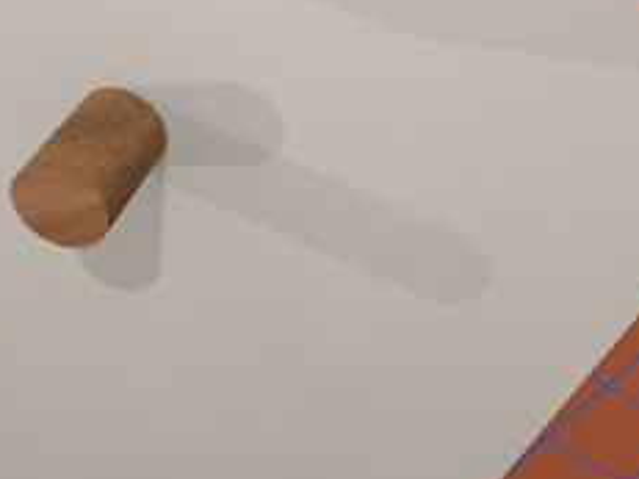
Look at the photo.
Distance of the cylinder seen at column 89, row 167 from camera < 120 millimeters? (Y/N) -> N.
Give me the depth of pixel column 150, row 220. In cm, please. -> 32.9
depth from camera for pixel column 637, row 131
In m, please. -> 0.259
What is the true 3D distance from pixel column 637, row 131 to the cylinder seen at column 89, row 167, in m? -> 0.153
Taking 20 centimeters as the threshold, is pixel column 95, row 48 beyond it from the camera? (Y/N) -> Y.
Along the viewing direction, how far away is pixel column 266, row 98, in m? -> 0.285
